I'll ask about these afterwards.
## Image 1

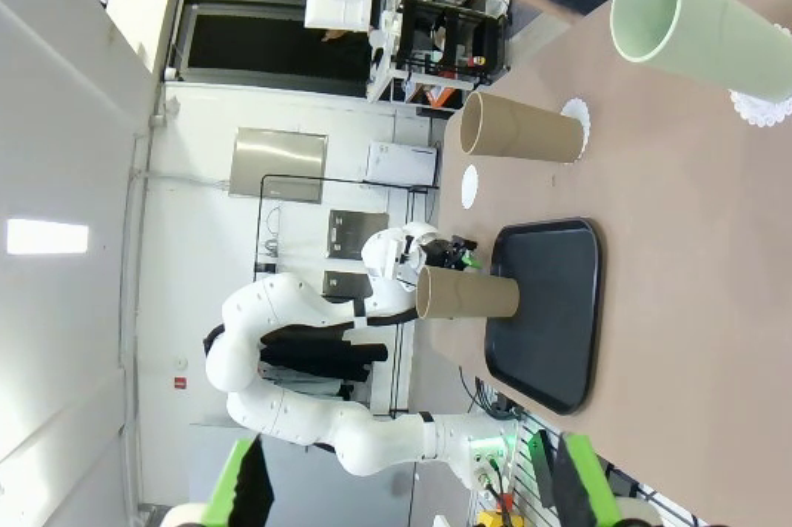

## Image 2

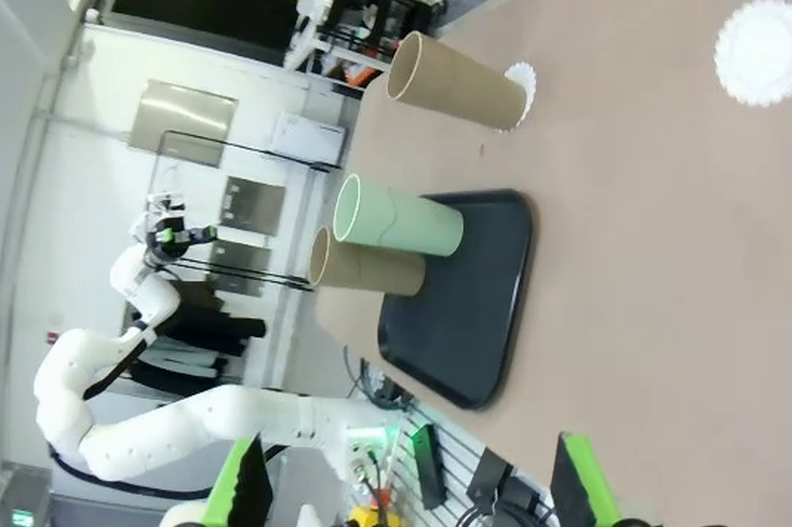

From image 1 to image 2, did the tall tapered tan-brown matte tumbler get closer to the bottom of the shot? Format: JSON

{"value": "no"}

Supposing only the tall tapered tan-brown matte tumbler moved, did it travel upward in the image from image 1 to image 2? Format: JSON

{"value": "yes"}

